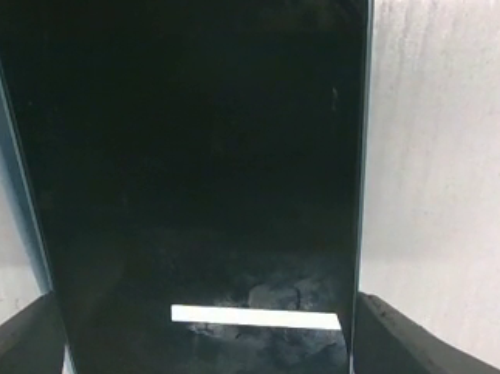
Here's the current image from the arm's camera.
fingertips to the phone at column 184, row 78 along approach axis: 1.7 cm
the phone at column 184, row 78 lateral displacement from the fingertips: 0.5 cm to the left
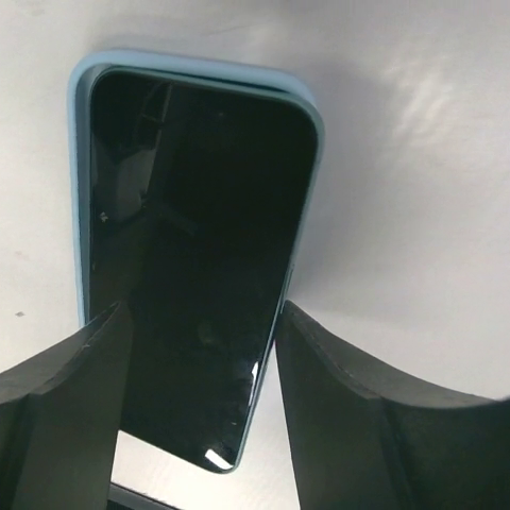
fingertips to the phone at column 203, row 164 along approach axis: 1.9 cm
